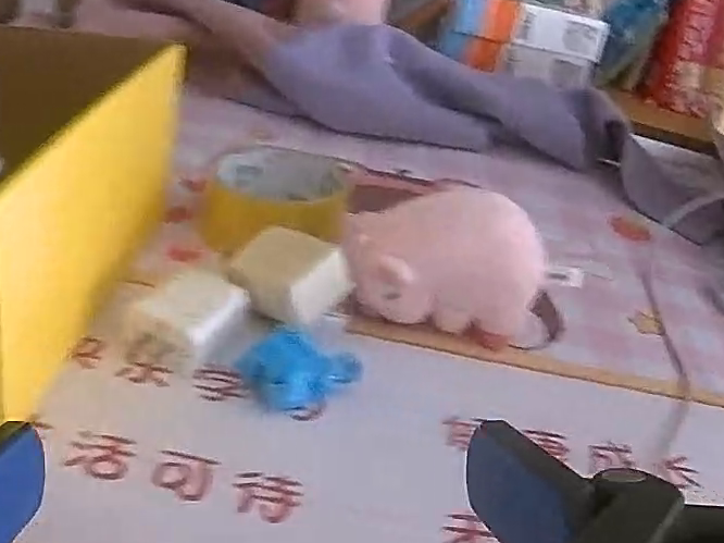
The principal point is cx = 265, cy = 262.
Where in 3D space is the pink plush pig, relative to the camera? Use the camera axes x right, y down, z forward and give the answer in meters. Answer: 0.105, 0.010, 0.404
